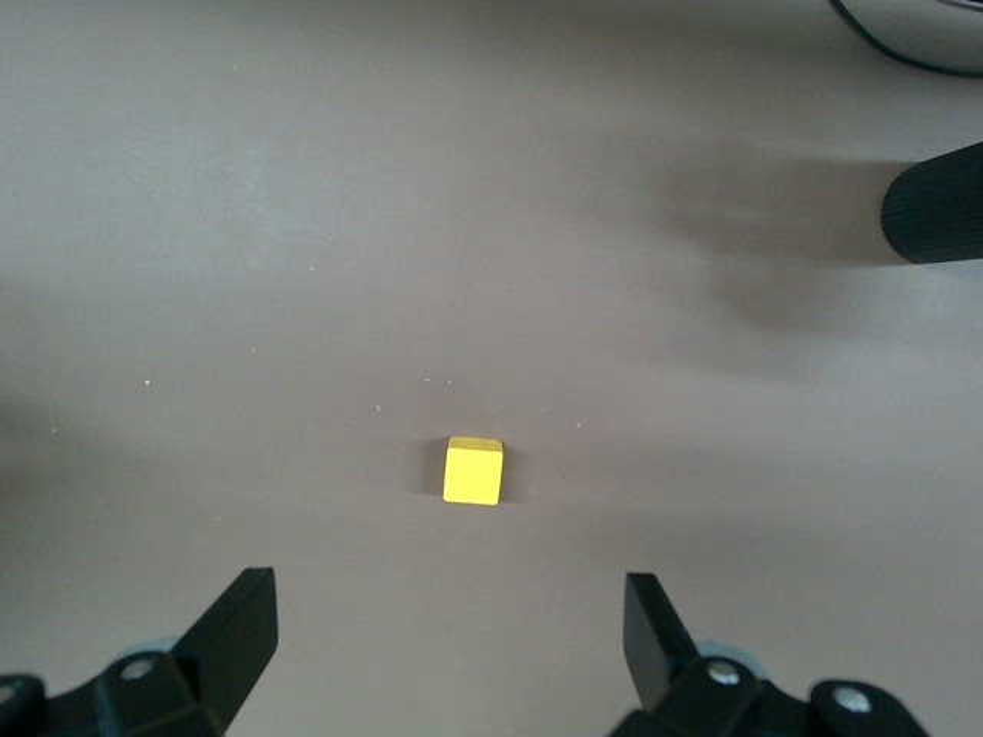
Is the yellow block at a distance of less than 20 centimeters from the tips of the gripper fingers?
no
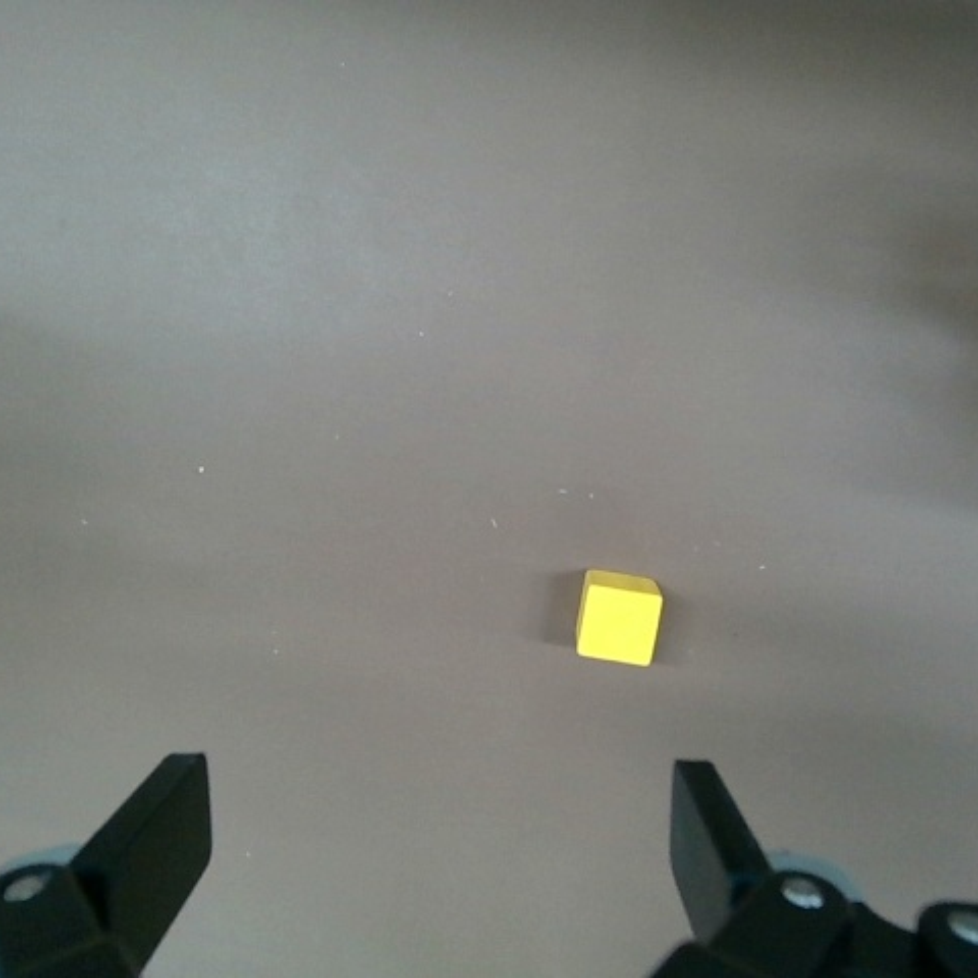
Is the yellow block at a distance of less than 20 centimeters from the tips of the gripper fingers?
no
